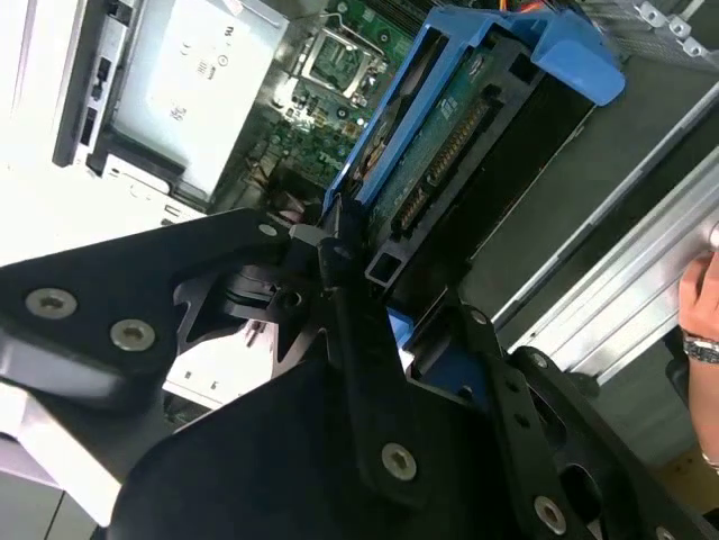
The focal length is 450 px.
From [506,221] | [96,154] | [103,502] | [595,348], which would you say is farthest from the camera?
[595,348]

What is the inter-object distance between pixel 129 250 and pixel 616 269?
0.554 m

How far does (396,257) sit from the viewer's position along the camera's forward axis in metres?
0.123

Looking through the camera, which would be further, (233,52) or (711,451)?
(711,451)

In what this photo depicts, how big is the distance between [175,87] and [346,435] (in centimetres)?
28.1

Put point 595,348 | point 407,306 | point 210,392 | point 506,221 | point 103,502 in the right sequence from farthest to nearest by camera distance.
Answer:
point 210,392
point 595,348
point 506,221
point 407,306
point 103,502

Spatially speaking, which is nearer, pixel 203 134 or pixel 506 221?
pixel 203 134

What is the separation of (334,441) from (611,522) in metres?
0.056

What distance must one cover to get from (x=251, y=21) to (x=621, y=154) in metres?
0.272

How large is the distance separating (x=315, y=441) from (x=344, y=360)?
15 mm

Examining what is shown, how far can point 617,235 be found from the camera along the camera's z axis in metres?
0.302

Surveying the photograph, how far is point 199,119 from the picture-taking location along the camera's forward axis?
29.2 centimetres

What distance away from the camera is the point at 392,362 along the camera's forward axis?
8.2 cm

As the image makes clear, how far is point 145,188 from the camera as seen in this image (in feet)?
1.001

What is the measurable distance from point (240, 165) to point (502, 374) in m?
0.323

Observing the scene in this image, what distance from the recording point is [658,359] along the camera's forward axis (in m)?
1.716

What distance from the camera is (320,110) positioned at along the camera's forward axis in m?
0.421

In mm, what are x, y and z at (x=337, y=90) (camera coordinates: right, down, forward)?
(-18, -163, 408)

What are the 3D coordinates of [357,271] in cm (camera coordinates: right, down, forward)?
(0.0, 0.1, 10.9)

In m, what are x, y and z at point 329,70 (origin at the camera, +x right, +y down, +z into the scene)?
(-0.025, -0.179, 0.402)

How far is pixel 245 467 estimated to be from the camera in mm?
61

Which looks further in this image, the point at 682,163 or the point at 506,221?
the point at 506,221

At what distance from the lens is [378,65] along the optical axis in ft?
1.303
